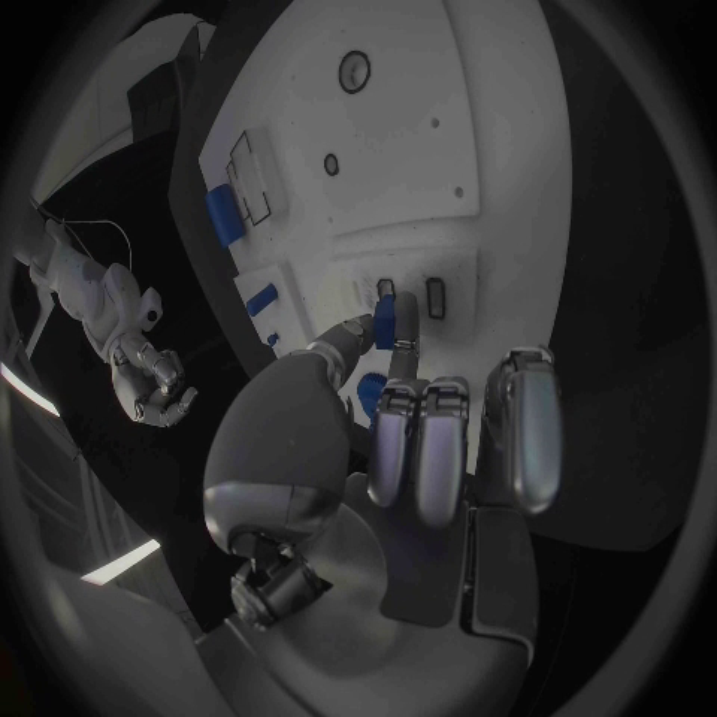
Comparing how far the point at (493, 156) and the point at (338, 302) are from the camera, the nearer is the point at (493, 156).
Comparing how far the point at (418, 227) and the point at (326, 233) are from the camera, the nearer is the point at (418, 227).
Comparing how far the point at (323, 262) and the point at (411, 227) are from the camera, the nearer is the point at (411, 227).
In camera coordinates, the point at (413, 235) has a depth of 12.0 centimeters.
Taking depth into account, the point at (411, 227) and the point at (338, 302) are 9.0 centimeters apart.
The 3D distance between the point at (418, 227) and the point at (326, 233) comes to 7.3 centimeters.
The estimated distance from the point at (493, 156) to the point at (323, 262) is 15.0 centimeters.
